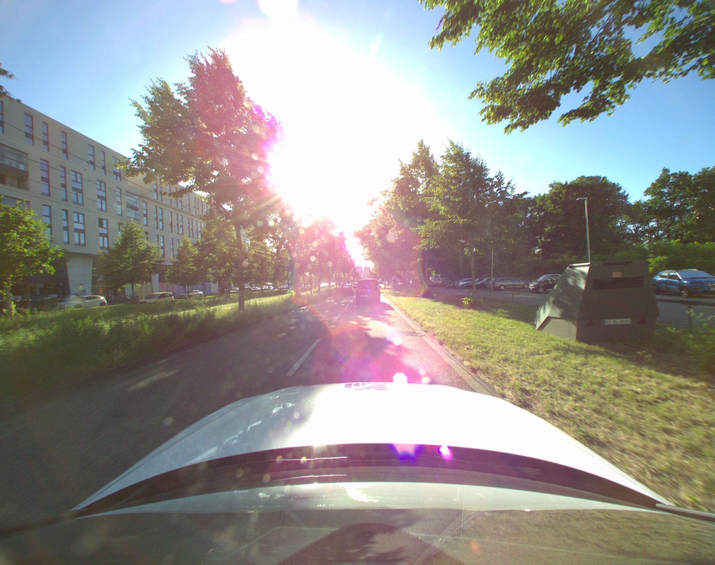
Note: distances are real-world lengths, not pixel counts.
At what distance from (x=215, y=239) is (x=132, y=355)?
1200 inches

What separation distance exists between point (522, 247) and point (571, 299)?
71.9 meters

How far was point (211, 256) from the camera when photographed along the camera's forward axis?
103 feet

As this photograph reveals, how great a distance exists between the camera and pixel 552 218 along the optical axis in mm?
60250

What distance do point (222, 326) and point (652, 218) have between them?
92.8 meters

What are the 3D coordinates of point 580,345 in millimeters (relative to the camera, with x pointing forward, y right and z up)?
(5375, 4378, -1275)

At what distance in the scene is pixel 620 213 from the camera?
52179 mm

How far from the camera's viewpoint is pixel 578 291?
5663 millimetres

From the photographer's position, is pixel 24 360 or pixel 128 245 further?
pixel 128 245

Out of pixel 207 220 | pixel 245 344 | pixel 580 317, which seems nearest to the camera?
pixel 580 317

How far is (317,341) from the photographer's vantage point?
7126 mm

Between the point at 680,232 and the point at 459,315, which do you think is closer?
the point at 459,315

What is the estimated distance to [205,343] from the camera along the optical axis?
283 inches

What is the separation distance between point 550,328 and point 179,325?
32.2ft

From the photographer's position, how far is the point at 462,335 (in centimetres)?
667

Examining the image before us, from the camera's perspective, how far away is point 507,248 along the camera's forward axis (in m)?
62.4

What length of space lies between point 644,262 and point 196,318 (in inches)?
426

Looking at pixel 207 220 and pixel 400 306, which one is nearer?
pixel 207 220

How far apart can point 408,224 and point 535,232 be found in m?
61.5

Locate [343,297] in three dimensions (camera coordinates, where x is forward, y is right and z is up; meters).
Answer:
(29.16, -2.10, -1.76)

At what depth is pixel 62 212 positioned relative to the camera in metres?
35.5

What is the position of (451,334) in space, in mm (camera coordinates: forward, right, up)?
(7015, 2349, -1394)

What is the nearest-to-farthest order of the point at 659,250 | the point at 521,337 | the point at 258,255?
the point at 521,337
the point at 659,250
the point at 258,255
